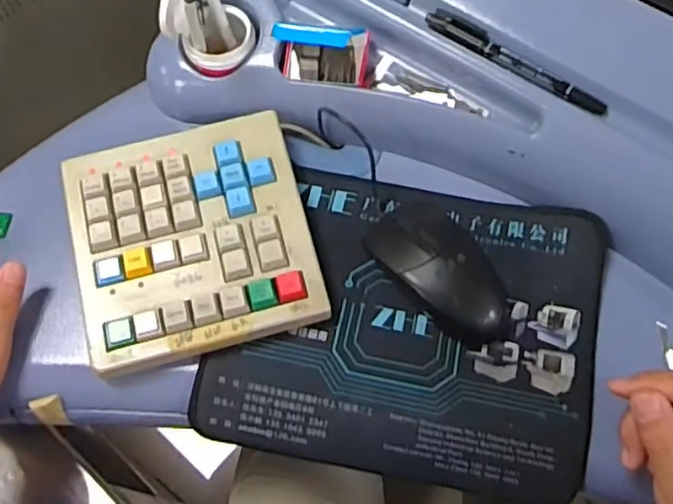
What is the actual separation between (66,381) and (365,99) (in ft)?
0.94

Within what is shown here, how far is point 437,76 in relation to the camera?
0.47 meters

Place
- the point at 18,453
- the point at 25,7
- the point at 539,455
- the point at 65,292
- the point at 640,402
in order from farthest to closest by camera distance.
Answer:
the point at 25,7, the point at 18,453, the point at 65,292, the point at 539,455, the point at 640,402

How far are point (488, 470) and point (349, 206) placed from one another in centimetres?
20.4

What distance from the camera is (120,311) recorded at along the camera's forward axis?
425 mm

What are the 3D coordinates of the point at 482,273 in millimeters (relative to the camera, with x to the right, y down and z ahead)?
(97, 14, 433)

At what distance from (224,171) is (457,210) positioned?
171 mm

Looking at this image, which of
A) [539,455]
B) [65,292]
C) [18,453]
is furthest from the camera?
[18,453]

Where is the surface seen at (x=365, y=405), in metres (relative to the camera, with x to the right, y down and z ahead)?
(0.019, 0.100, 0.422)

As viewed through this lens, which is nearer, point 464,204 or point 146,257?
point 146,257

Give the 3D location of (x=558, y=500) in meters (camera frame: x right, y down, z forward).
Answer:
(0.142, 0.159, 0.416)

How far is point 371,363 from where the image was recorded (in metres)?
0.43

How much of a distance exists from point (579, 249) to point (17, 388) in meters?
0.40

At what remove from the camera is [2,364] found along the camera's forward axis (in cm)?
42.6

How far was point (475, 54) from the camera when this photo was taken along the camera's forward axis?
0.45 metres

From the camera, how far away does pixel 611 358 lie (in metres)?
0.45

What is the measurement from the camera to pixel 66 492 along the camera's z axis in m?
0.53

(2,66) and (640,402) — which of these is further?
(2,66)

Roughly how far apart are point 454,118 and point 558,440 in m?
0.23

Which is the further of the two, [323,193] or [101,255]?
[323,193]

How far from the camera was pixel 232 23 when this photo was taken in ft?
1.62

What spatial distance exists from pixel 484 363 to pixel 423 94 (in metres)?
0.19

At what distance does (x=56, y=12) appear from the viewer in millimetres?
908
